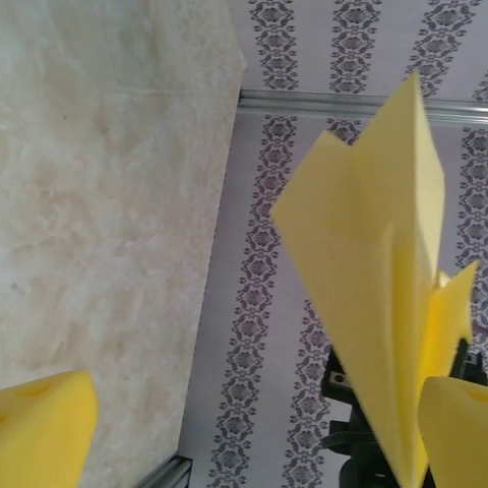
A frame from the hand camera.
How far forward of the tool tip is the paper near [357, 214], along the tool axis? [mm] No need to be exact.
101
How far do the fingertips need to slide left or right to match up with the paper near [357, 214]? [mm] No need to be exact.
right: 45
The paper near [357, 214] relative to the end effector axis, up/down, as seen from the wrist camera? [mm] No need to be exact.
up: 6
